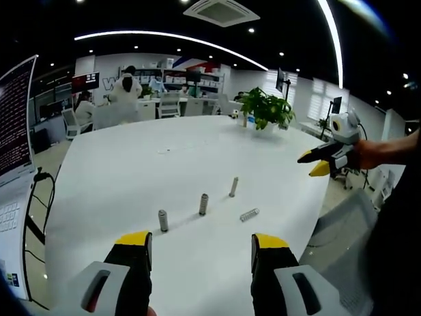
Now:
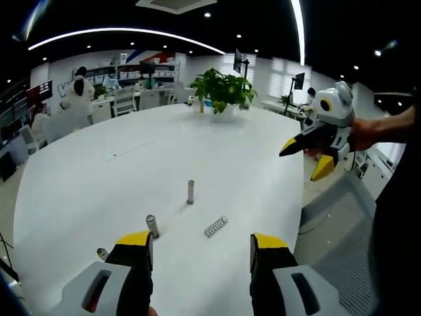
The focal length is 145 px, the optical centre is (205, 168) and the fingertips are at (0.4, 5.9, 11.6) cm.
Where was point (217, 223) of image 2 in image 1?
[250, 213]
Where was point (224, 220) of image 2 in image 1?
[256, 212]
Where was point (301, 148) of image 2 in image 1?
[316, 159]
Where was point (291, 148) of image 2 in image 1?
[307, 157]
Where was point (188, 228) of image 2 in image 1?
[228, 213]
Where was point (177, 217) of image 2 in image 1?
[220, 204]
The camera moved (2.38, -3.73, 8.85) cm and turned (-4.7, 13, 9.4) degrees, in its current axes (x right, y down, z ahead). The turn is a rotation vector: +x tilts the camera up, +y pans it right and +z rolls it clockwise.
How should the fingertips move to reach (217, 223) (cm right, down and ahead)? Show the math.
Match in image 1: (250, 213)
Lens distortion: small
Without the rotation = (250, 213) rotated by (4.7, -13, -9.4) degrees = (221, 194)
Parallax in y = 194 - 223 = -29 px
Pixels from centre = 194 - 168 = 26 px
Depth = (focal length * move down - pixels from centre * move ahead) / parallax = (145 * (-3.73) - 26 * 8.85) / (-29) = (-540.85 - 230.1) / (-29) = -770.95 / (-29) = 26.6 cm
Right of the camera ~ 2.4 cm
Down from the camera ~ 10.6 cm
Offset = (right, down, depth) - fingertips = (2.4, 10.6, 26.6) - (0.4, 5.9, 11.6) = (2.0, 4.7, 15.0) cm
Between the fingers? no
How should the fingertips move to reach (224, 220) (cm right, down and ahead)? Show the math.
Match in image 1: (256, 212)
Lens distortion: small
Without the rotation = (256, 212) rotated by (4.7, -13, -9.4) degrees = (226, 192)
Parallax in y = 192 - 220 = -28 px
Pixels from centre = 192 - 168 = 24 px
Depth = (focal length * move down - pixels from centre * move ahead) / parallax = (145 * (-3.73) - 24 * 8.85) / (-28) = (-540.85 - 212.4) / (-28) = -753.25 / (-28) = 26.9 cm
Right of the camera ~ 3.7 cm
Down from the camera ~ 10.2 cm
Offset = (right, down, depth) - fingertips = (3.7, 10.2, 26.9) - (0.4, 5.9, 11.6) = (3.3, 4.3, 15.3) cm
Between the fingers? no
